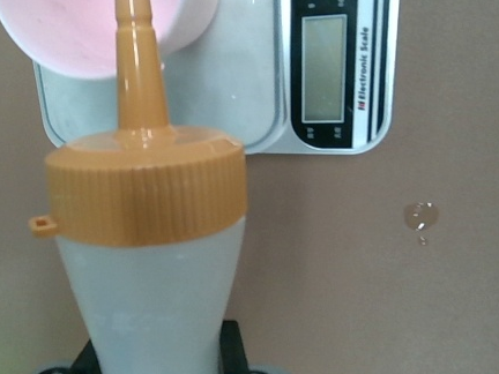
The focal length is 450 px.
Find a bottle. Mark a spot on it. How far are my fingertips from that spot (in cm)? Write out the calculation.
Where the fingertips would meet: pixel (171, 344), depth ≈ 16.4 cm
Bottle: pixel (146, 219), depth ≈ 9.9 cm
Ahead = object depth − fingertip depth = 9.9 − 16.4 = -6.5 cm
Right of the fingertips ≈ -0.1 cm
Down from the fingertips ≈ -5.1 cm
Straight-line distance = √(ahead² + right² + down²) = √((-6.5)² + (-0.1)² + (-5.1)²) = 8.3 cm
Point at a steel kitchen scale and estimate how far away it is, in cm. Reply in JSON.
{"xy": [289, 69], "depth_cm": 23.4}
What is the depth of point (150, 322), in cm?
11.0
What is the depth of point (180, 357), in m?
0.117
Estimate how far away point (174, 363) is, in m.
0.117
